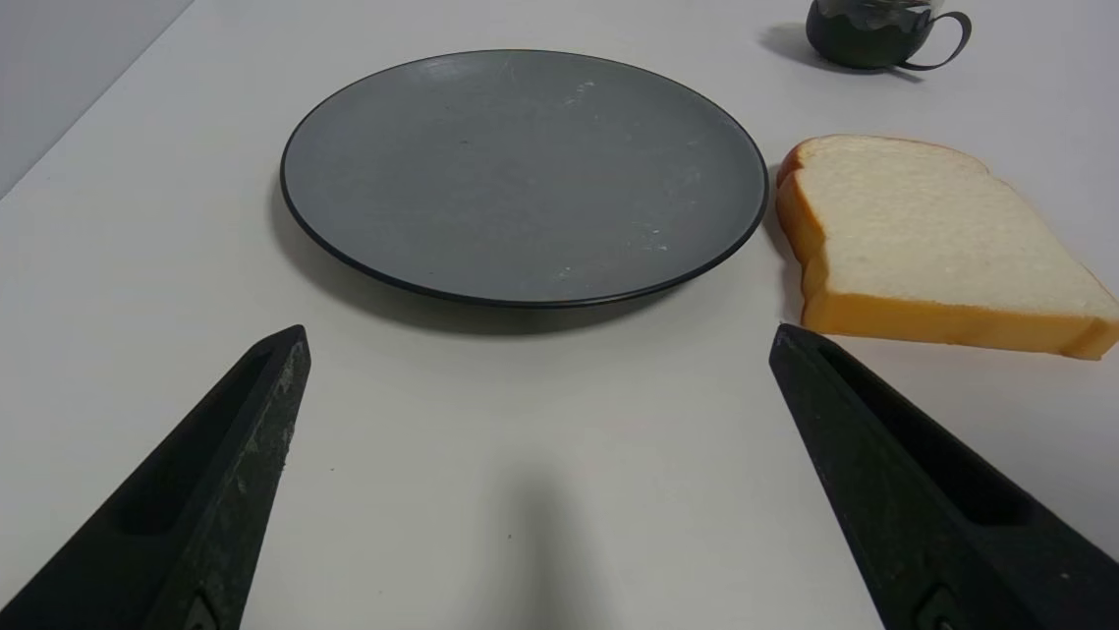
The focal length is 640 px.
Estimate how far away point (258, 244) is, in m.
0.291
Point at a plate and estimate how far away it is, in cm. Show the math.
Pixel: (518, 178)
Edges: (281, 178), (767, 178)
Apparent size = 767 − 281 = 486 px
True size ≈ 21.9 cm
Depth = focal length × true size / apparent size = 640 × 21.9 / 486 = 28.8 cm
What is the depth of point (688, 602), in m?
0.182
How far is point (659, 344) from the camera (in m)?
0.250
